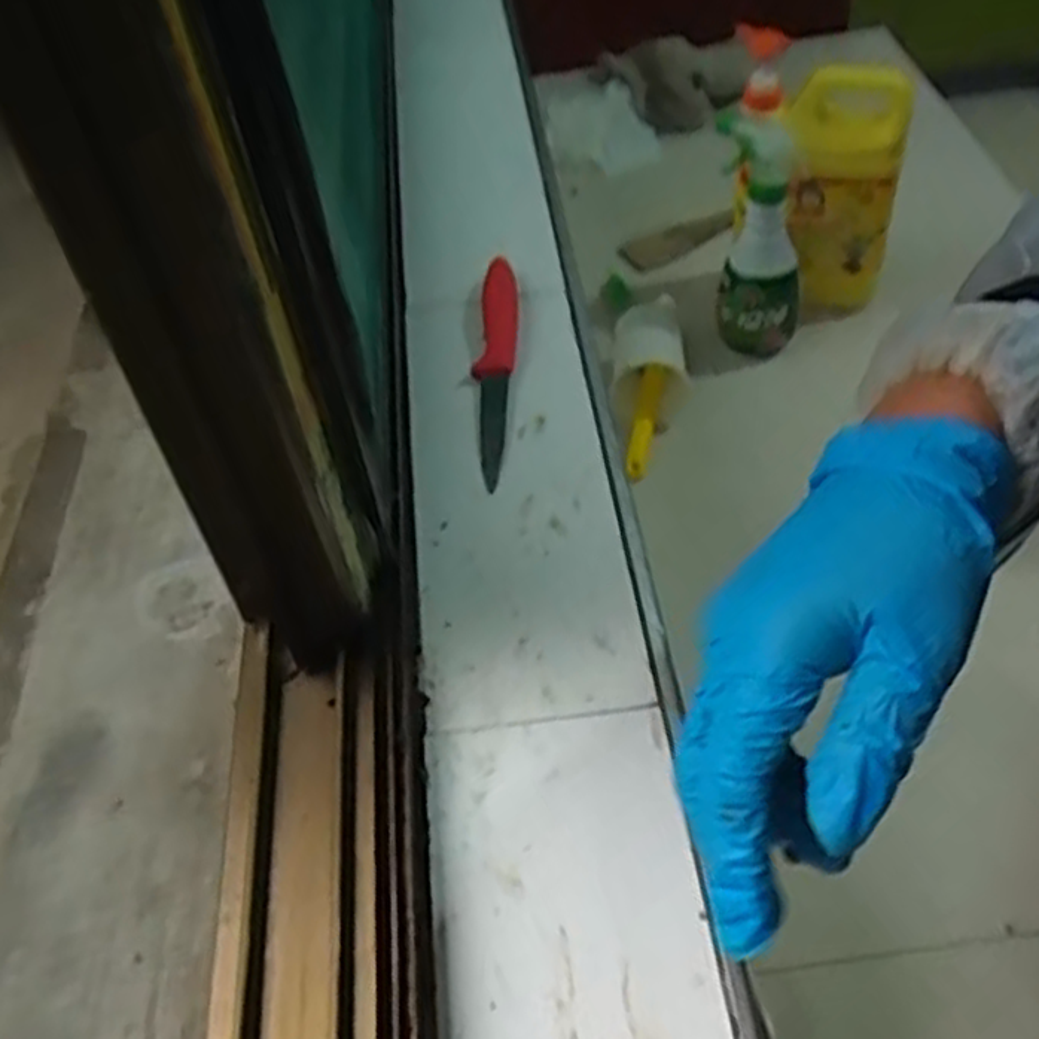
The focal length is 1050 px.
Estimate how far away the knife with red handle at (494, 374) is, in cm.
61.6
